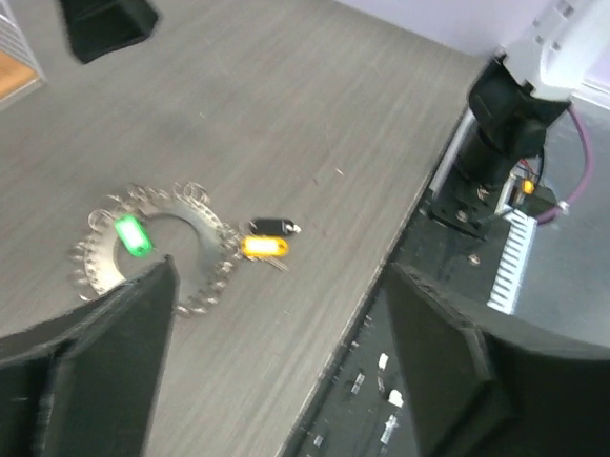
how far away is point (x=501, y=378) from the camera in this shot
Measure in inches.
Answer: 2.9 in
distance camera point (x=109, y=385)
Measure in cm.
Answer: 9.2 cm
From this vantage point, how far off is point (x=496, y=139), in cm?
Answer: 42.1 cm
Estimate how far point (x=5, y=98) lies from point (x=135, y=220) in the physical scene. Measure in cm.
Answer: 26.1 cm
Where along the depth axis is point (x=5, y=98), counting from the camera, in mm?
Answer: 498 mm
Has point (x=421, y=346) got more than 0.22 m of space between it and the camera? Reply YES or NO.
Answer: NO
